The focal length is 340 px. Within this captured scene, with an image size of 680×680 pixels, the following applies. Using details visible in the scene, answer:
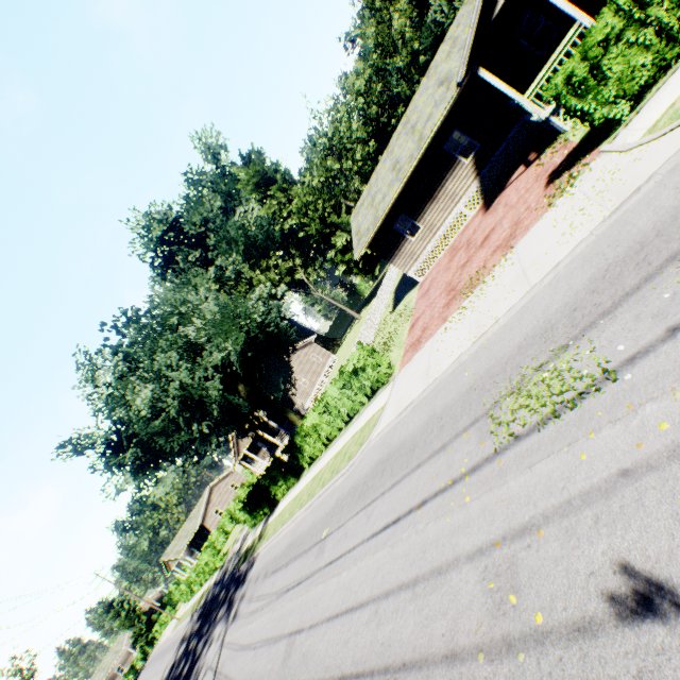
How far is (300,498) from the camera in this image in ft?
60.6

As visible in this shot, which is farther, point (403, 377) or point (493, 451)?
point (403, 377)

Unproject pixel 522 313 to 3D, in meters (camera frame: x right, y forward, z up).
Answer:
(4.31, 8.04, 0.62)

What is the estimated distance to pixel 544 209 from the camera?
10445 millimetres

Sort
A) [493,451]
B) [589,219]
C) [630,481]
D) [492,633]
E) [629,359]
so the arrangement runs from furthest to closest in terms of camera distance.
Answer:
[589,219], [493,451], [629,359], [492,633], [630,481]

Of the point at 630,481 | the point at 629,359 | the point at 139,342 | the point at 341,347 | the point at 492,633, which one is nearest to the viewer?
the point at 630,481

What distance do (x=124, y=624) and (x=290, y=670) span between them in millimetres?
72496

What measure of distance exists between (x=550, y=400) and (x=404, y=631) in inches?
179

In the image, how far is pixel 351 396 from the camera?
16969 mm

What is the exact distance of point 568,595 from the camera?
3699mm

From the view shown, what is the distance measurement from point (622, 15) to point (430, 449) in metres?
11.0

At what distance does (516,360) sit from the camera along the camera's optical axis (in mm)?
7152

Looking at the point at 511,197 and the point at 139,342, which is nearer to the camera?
the point at 511,197

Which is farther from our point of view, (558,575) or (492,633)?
(492,633)

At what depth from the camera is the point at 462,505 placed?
615cm

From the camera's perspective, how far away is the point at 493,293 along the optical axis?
10164 mm

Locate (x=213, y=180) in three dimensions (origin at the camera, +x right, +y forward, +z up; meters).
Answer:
(-19.99, 53.53, 25.18)

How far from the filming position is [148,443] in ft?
59.2

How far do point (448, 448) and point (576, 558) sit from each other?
380 centimetres

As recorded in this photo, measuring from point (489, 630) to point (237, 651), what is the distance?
46.1 feet

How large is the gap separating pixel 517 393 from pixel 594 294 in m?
2.20

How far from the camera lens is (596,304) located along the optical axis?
589 cm

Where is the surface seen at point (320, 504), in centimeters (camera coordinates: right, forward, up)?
(-85, 1473, -711)
